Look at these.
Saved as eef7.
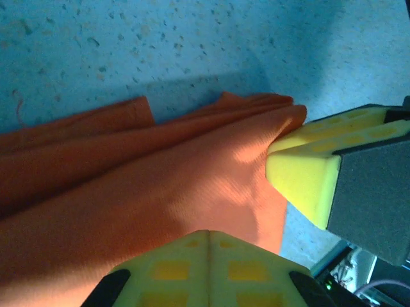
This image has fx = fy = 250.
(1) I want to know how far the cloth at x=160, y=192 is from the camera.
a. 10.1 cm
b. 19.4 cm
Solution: a
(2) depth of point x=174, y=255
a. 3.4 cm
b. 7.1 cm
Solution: b
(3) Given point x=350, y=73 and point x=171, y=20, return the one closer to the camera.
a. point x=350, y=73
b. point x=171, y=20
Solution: b
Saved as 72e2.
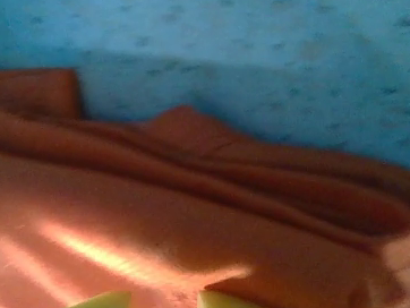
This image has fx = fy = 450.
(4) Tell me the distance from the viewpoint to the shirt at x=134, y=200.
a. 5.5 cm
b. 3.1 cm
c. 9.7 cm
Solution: c
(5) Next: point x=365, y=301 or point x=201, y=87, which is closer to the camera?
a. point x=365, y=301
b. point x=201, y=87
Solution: a
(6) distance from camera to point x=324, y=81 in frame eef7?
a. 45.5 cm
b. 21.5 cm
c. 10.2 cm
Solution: b
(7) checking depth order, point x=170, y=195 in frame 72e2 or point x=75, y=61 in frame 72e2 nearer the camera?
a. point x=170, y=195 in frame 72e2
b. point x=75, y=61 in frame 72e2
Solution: a
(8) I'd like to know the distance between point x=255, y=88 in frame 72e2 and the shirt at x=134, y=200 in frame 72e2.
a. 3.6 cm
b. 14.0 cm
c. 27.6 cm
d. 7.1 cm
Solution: a
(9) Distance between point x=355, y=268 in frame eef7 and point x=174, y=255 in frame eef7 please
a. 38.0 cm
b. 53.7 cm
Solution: b
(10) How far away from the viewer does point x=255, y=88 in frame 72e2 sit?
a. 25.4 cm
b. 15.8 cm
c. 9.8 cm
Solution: c
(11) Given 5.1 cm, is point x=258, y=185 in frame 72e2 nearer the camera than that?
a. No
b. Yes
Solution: a
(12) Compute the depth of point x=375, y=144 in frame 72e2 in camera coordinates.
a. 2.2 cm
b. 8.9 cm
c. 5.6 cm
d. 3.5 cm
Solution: b
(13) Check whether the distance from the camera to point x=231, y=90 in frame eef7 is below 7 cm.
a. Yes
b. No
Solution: b
